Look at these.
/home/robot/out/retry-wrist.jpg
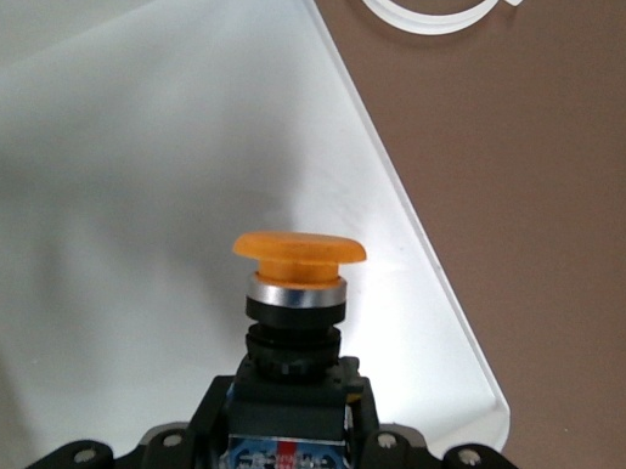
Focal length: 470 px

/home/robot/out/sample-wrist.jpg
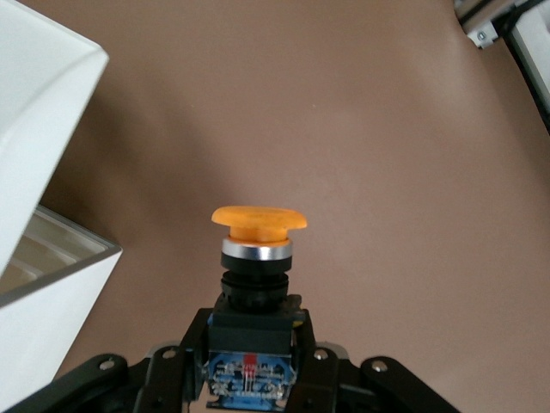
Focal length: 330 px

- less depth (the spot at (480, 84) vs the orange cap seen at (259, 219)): orange cap seen at (259, 219)
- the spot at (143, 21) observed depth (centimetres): 44.3
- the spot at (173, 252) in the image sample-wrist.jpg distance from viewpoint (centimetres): 46.9
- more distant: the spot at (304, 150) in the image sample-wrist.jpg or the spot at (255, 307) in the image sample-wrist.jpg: spot at (304, 150) in the image sample-wrist.jpg
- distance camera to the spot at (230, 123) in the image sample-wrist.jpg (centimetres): 45.7
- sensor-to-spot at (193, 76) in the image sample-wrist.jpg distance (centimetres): 45.0
